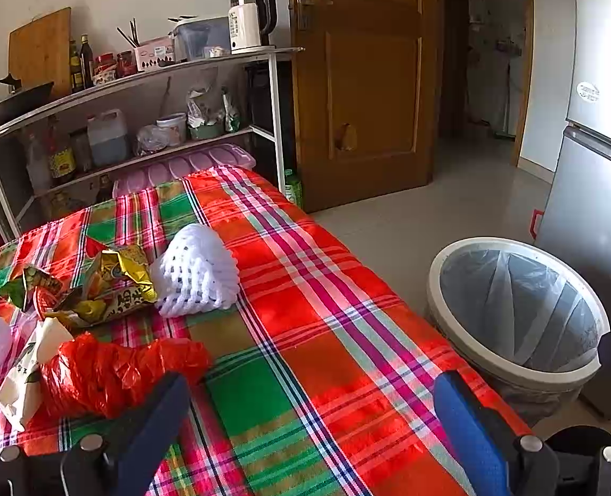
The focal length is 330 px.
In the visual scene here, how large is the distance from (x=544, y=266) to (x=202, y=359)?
43.9 centimetres

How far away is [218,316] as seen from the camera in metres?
0.240

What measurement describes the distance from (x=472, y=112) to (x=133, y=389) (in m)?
3.442

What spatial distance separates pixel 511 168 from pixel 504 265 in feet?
7.348

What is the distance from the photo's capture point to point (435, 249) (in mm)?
1224

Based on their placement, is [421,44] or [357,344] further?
[421,44]

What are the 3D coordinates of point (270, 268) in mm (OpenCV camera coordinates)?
(-31, 18, 286)

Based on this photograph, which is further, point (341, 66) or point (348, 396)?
point (341, 66)

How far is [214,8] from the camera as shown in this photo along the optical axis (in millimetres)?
1063

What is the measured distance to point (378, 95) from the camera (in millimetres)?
1318

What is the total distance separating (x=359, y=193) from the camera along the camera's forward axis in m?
1.533

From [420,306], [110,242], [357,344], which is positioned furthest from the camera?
[420,306]

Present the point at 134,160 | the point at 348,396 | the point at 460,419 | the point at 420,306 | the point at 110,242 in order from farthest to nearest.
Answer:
the point at 134,160 → the point at 420,306 → the point at 110,242 → the point at 348,396 → the point at 460,419

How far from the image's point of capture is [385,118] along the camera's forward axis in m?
1.395

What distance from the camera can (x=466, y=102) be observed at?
2.620 meters

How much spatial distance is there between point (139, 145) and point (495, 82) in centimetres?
338.3

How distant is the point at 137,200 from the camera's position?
1.432ft

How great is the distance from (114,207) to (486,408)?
1.622 ft

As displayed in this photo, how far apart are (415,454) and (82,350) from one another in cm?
19.7

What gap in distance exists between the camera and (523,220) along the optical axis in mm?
1449

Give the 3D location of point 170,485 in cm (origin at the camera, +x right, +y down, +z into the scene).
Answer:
(-7.4, 12.5, 13.0)

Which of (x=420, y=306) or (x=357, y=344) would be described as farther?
(x=420, y=306)

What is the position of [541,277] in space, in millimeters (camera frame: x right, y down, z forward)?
(332, 32, 374)
